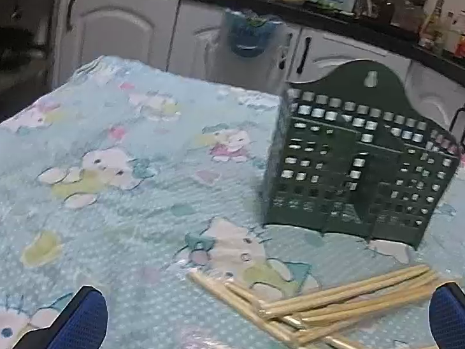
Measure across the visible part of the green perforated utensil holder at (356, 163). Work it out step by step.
True size ≈ 17.3 cm
Edge pixels: (352, 234), (378, 64)
Size in the image = sqrt((378 - 352)^2 + (234 - 64)^2) = 172 px
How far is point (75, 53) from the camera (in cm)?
119.9
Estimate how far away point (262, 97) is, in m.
0.736
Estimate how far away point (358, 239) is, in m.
0.379
